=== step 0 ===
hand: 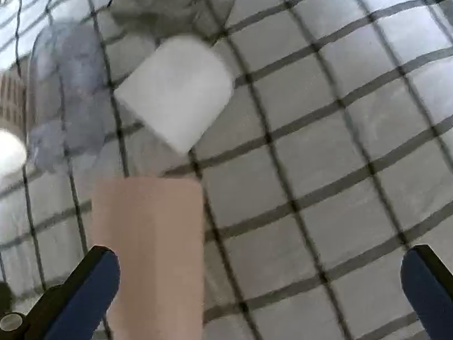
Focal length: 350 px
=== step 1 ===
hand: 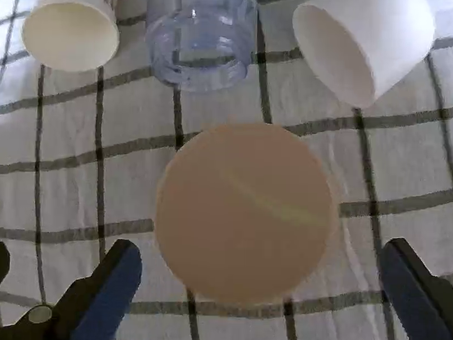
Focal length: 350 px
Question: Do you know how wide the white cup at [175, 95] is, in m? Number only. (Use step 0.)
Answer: 0.064

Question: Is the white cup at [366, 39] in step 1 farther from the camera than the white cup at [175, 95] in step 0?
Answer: No

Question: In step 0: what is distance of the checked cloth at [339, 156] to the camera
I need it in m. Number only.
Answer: 0.236

